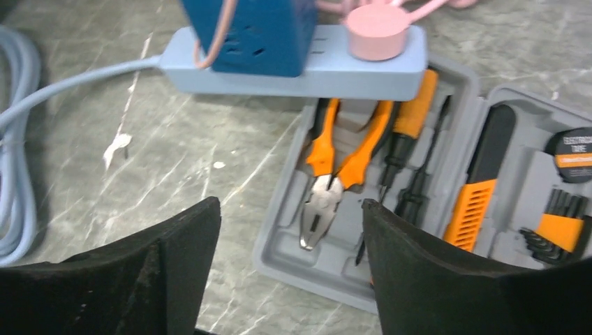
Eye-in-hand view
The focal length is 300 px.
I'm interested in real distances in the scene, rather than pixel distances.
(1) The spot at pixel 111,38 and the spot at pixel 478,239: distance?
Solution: approx. 13.2 inches
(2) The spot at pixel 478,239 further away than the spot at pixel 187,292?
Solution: yes
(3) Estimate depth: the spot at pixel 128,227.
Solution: approx. 9.6 inches
